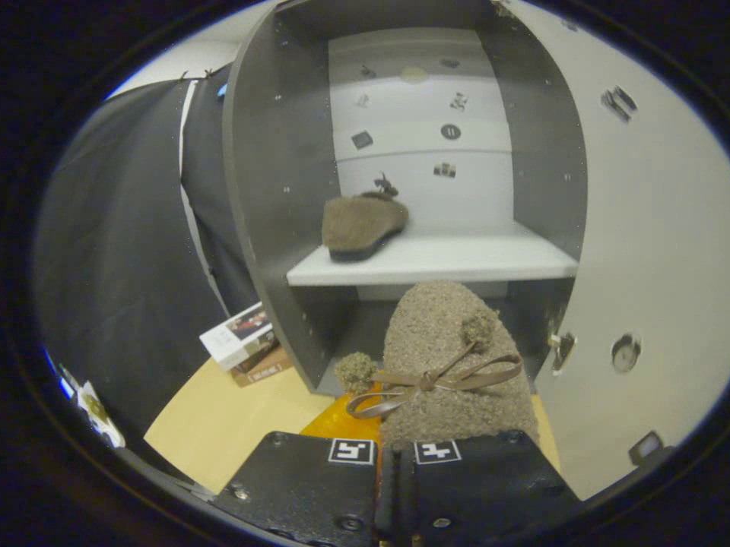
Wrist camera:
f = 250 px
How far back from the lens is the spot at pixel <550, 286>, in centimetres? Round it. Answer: approximately 26 centimetres
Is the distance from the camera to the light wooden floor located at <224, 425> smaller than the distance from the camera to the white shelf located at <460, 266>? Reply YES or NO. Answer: NO
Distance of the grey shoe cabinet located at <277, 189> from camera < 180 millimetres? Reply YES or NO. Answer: NO
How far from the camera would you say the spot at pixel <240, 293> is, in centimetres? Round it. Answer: approximately 90 centimetres
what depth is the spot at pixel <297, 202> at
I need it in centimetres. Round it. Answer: approximately 32 centimetres
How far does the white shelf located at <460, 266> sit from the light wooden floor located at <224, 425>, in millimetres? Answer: approximately 572 millimetres
